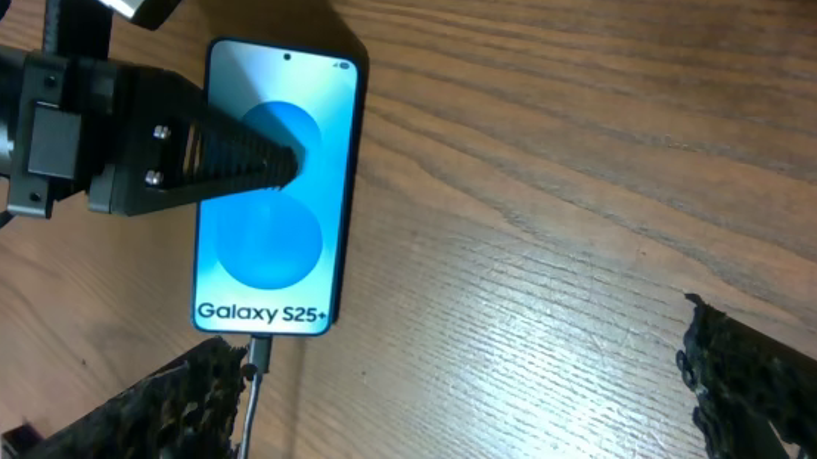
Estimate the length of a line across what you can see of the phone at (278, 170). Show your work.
Actual size ≈ 15.2 cm
Opposite edges: (266, 333), (288, 49)
Size in the image = √((288 − 266)² + (333 − 49)²) = 285 px
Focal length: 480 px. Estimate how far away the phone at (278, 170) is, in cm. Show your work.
Depth = focal length × actual size / size in the image = 480 × 15.2 / 285 = 25.6 cm
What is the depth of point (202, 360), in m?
0.085
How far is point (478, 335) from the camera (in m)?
0.233
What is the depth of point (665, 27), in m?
0.182
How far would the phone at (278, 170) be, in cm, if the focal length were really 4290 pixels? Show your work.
Depth = focal length × actual size / size in the image = 4290 × 15.2 / 285 = 228.8 cm
